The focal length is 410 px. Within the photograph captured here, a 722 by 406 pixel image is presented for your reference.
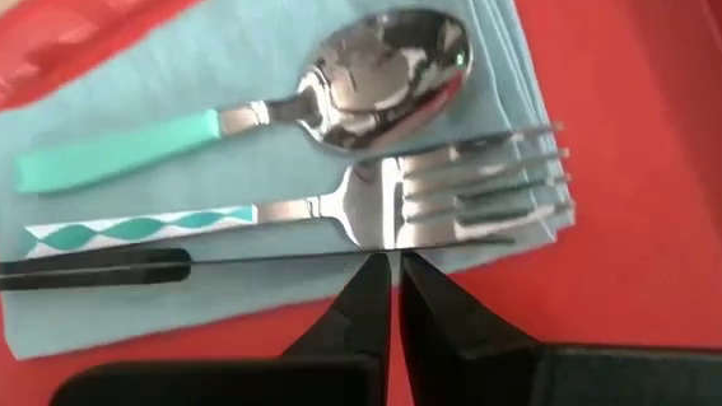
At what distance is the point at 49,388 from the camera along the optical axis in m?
0.179

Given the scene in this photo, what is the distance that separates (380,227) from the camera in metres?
0.126

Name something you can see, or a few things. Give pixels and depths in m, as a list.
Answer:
- black-handled knife [127, 269]: 0.146 m
- spoon [376, 78]: 0.125 m
- fork [357, 204]: 0.129 m

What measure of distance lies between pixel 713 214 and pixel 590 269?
3.1cm

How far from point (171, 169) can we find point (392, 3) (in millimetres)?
99

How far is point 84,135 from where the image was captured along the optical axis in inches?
6.79

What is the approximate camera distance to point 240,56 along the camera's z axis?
5.80 inches

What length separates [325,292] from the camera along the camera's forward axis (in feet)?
0.440

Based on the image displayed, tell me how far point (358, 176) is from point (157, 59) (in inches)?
4.07

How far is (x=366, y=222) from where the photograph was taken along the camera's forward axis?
0.128 metres

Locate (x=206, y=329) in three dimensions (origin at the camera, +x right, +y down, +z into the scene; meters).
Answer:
(-0.057, 0.047, 0.151)

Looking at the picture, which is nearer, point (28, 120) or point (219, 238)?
point (219, 238)

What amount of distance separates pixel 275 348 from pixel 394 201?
6.6cm

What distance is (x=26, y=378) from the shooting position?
0.183 metres

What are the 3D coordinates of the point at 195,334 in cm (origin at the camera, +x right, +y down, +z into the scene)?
(-6.2, 4.9, 15.4)

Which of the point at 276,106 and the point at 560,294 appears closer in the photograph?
the point at 560,294

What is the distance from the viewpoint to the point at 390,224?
0.125 metres

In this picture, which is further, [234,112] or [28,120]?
[28,120]
